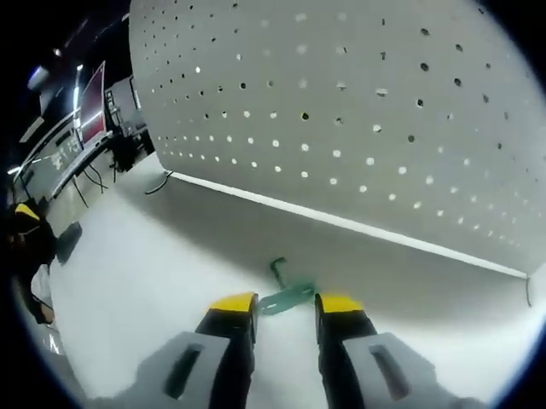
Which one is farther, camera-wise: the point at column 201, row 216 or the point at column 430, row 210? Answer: point at column 201, row 216
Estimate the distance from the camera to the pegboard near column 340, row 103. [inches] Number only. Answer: 3.9
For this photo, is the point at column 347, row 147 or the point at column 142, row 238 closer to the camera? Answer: point at column 347, row 147
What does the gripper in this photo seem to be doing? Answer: Grasping a small green object
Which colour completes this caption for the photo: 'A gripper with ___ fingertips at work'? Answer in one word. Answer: Yellow
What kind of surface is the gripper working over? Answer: A plain white tabletop
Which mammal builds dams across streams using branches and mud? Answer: The beaver
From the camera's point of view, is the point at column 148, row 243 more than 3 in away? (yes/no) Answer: yes
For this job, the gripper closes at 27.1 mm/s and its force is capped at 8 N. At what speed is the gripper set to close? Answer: The gripper is set to close at 27.1 mm/s.
